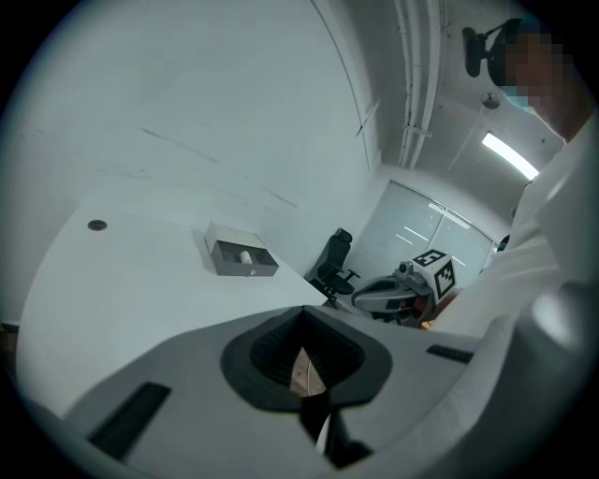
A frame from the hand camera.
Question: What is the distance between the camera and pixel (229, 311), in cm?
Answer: 27.7 cm

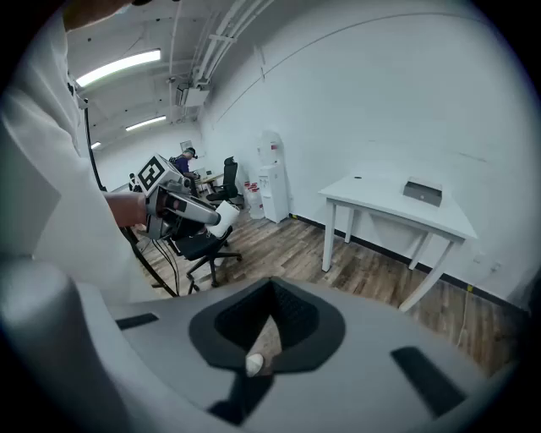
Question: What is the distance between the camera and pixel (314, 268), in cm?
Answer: 103.0 cm

